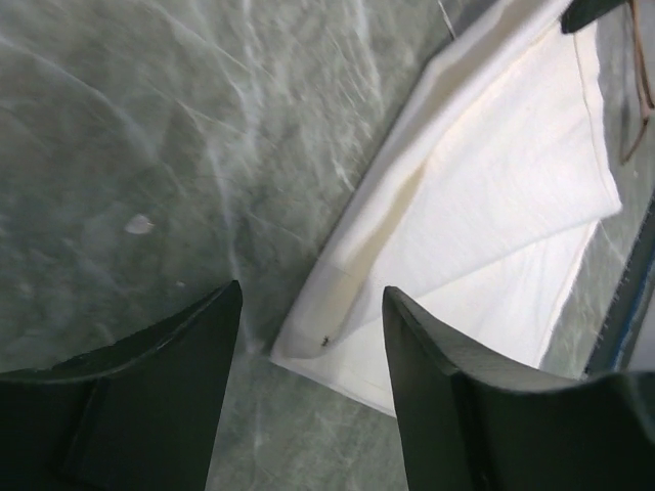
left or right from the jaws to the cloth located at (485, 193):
right
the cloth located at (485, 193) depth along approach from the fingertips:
0.102 meters
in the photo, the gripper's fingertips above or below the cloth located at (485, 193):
below
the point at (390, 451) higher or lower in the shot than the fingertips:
lower
